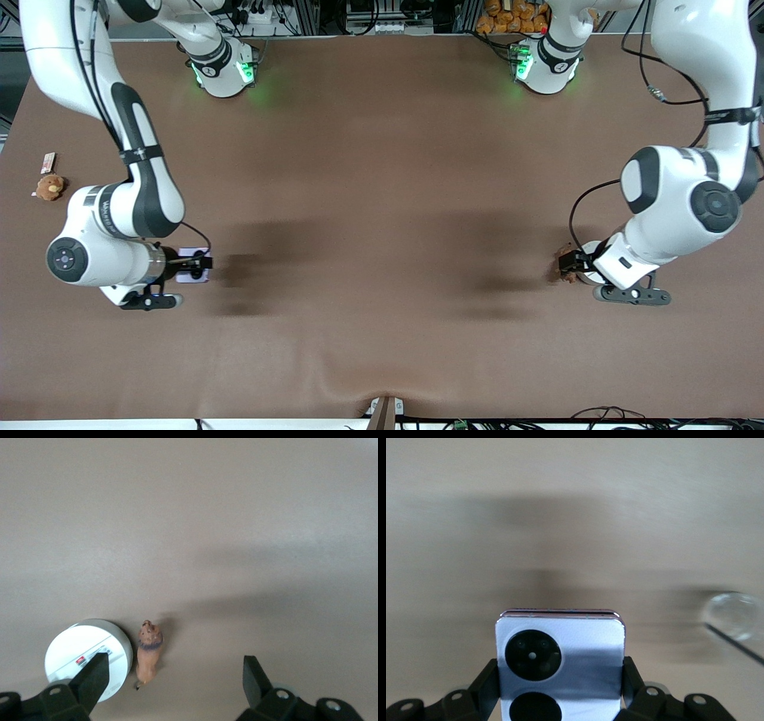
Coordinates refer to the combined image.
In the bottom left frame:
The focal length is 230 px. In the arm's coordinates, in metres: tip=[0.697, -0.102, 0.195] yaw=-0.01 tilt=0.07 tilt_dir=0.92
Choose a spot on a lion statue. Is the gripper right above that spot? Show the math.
Lion statue: at (149, 657)
Going straight down, the gripper lands at: (179, 617)
Gap right in the image ≈ -0.040 m
Gap up in the image ≈ -0.040 m
Image right, in the arm's axes = (cos(yaw), sin(yaw)) = (cos(-0.01), sin(-0.01)) = (1.000, -0.010)
Image up, in the arm's axes = (-sin(yaw), cos(yaw)) = (0.010, 1.000)
Move = gap right × image right + gap up × image up = -0.040 × (1.000, -0.010) + (-0.040) × (0.010, 1.000) = (-0.040, -0.040) m
Target = tip + move = (0.697, -0.102) + (-0.040, -0.040) = (0.657, -0.142) m
Length of the move = √((-0.040)² + (-0.040)²) = 0.057 m
Lined up (within 0.02 m)? 0.057 ≥ 0.02, so no
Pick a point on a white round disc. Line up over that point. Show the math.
White round disc: at (71, 649)
Going straight down, the gripper lands at: (179, 617)
Gap right in the image ≈ -0.153 m
Gap up in the image ≈ -0.036 m
Image right, in the arm's axes = (cos(yaw), sin(yaw)) = (cos(-0.01), sin(-0.01)) = (1.000, -0.010)
Image up, in the arm's axes = (-sin(yaw), cos(yaw)) = (0.010, 1.000)
Move = gap right × image right + gap up × image up = -0.153 × (1.000, -0.010) + (-0.036) × (0.010, 1.000) = (-0.153, -0.034) m
Target = tip + move = (0.697, -0.102) + (-0.153, -0.034) = (0.544, -0.136) m
Length of the move = √((-0.153)² + (-0.034)²) = 0.157 m
Lined up already (within 0.02 m)? 0.157 ≥ 0.02, so no
